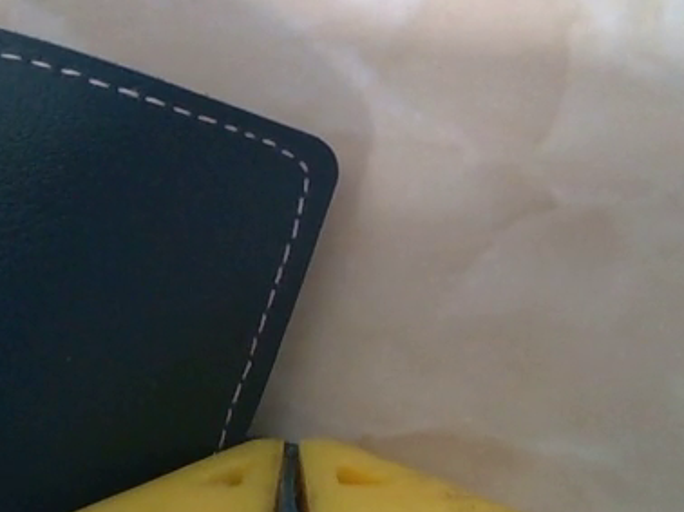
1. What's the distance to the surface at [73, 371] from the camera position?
Close to 82 mm.
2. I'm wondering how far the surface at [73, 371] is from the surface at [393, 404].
I get 39 mm.
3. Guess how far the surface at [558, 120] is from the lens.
Maybe 83 mm.
